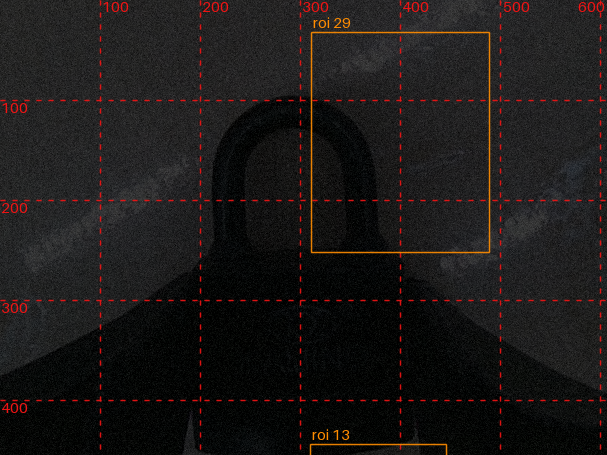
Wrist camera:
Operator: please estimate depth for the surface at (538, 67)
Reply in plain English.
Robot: 13.5 cm.
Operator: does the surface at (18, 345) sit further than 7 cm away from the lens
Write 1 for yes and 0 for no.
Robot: 1
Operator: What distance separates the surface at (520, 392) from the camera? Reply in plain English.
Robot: I'd estimate 7.3 cm.
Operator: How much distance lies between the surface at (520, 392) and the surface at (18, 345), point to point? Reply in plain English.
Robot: ~14.8 cm
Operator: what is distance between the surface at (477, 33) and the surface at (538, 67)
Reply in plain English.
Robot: Looks like 1.8 cm.
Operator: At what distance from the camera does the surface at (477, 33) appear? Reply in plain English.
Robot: Estimated at 13.5 cm.
